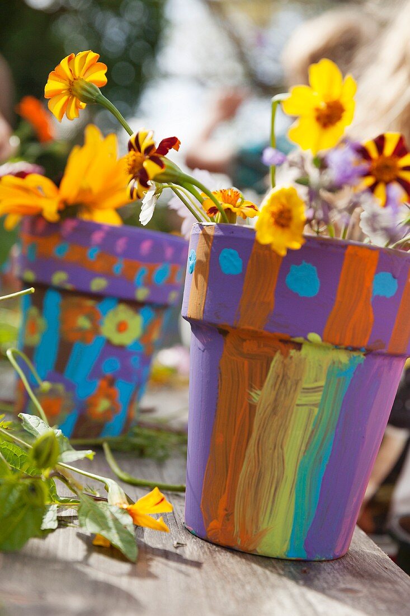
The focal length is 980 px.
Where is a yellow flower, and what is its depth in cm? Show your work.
Location: (95, 178)
Edge pixels: (93, 124), (97, 222)
Apparent size = √((97 − 93)² + (222 − 124)²) = 98 px
Real size ≈ 4.8 cm
Distance from the camera = focal length × real size ÷ apparent size = 980 × 4.8 ÷ 98 = 48.0 cm
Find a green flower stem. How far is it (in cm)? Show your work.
Location: (273, 134)
Edge pixels: (271, 186), (277, 94)
Apparent size = √((277 − 271)² + (186 − 94)²) = 92 px
Real size ≈ 3.2 cm
Distance from the camera = focal length × real size ÷ apparent size = 980 × 3.2 ÷ 92 = 34.1 cm
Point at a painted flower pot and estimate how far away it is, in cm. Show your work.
Location: (95, 318)
Edge pixels: (84, 436), (105, 225)
Apparent size = √((105 − 84)² + (436 − 225)²) = 212 px
Real size ≈ 11.0 cm
Distance from the camera = focal length × real size ÷ apparent size = 980 × 11.0 ÷ 212 = 50.8 cm
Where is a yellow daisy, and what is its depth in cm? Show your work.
Location: (321, 107)
Edge pixels: (307, 149), (335, 64)
Apparent size = √((335 − 307)² + (149 − 64)²) = 89 px
Real size ≈ 2.8 cm
Distance from the camera = focal length × real size ÷ apparent size = 980 × 2.8 ÷ 89 = 30.8 cm
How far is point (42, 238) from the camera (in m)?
0.503
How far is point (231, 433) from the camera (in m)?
0.351
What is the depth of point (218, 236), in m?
0.347
